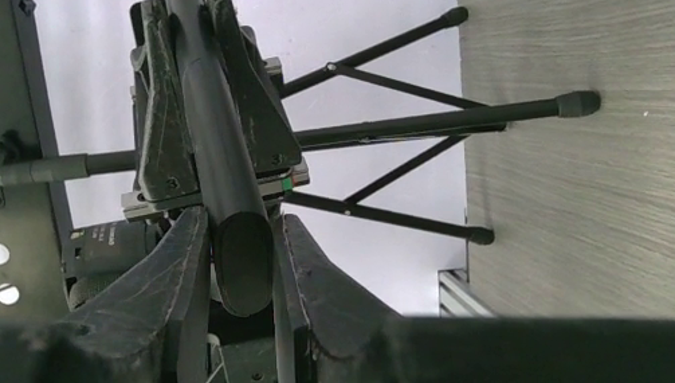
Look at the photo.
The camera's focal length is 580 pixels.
Does the remote control at <210, 124> lie beyond 200 millimetres of the camera? (yes/no) No
Give me the range from the camera to the surface at <63, 81>. Use mm. Around 622 millimetres
Is the surface at <79, 145> at less than 400 millimetres from the camera? (yes/no) No
What distance separates the surface at <528, 31> from the camera in mm? Around 502 millimetres
What's the camera's distance to the surface at <365, 140> in mm? Around 456 millimetres
Is the surface at <352, 261> at less than 370 millimetres from the camera? (yes/no) No
